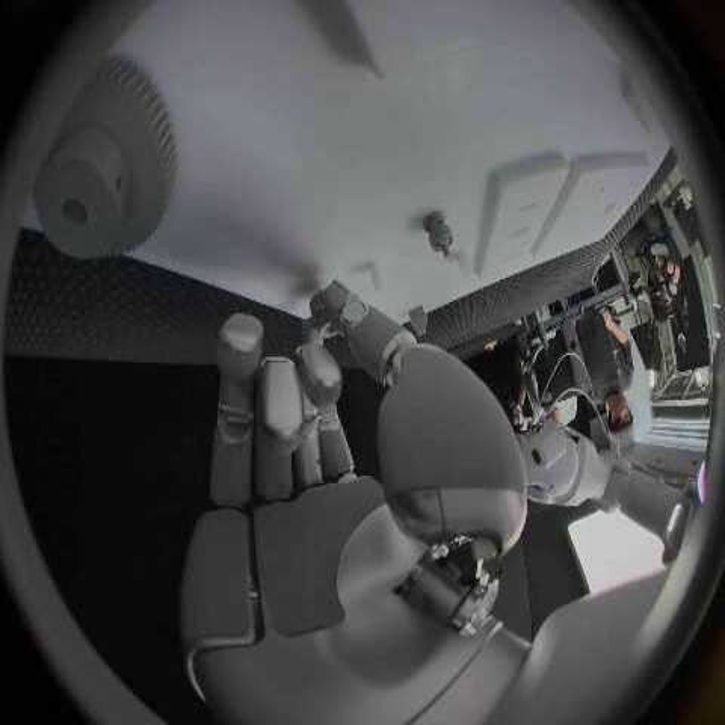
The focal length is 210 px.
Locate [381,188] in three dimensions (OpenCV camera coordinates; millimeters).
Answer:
(11, -63, 80)

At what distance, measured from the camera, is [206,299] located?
0.11m

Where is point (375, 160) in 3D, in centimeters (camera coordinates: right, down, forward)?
(0.7, -6.5, 6.7)

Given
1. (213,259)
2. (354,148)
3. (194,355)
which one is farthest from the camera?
(194,355)

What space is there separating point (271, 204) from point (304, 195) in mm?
15

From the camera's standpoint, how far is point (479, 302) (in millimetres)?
286

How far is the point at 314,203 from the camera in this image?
8.0 centimetres

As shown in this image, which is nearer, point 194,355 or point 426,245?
point 426,245

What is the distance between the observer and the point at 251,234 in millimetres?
83

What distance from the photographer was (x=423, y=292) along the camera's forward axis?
0.644 ft

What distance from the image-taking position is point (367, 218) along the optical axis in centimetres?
9.6

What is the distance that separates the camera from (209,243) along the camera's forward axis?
7.6cm

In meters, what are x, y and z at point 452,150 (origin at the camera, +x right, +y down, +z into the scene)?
(0.041, -0.073, 0.065)

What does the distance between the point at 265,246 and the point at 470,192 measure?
113 mm

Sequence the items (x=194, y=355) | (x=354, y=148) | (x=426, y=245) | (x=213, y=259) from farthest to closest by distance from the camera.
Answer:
1. (x=194, y=355)
2. (x=426, y=245)
3. (x=213, y=259)
4. (x=354, y=148)

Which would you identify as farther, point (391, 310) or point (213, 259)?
point (391, 310)

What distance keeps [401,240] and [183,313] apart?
0.16 metres

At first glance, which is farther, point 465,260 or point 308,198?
point 465,260

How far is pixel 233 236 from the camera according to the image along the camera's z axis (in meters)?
0.08

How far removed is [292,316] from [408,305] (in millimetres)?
125

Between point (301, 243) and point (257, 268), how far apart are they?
29 millimetres

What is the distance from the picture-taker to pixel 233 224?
74 mm

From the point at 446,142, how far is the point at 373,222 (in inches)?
1.93
